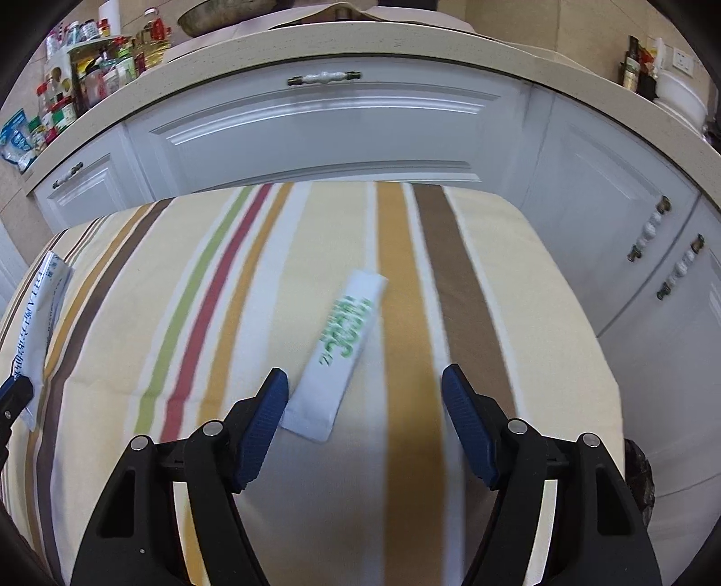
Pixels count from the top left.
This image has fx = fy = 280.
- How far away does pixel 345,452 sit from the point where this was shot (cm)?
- Depth: 10.0 centimeters.
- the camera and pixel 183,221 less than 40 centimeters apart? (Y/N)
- Y
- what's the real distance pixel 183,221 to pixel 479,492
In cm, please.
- Around 29.0 centimeters.
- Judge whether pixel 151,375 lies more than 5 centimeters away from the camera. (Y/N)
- Y
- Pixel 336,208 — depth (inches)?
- About 8.1 inches from the camera.
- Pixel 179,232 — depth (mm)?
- The camera is 197 millimeters from pixel 179,232.
